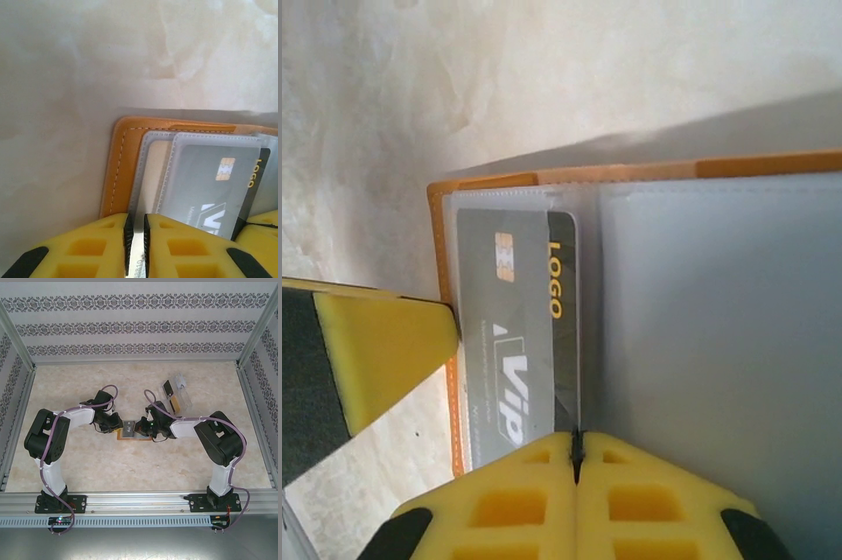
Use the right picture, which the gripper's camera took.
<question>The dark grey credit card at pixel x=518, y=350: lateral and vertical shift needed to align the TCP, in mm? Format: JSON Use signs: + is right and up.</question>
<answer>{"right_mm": -15, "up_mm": 6}</answer>
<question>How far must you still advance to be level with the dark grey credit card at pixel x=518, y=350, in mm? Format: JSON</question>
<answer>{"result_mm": 30}</answer>
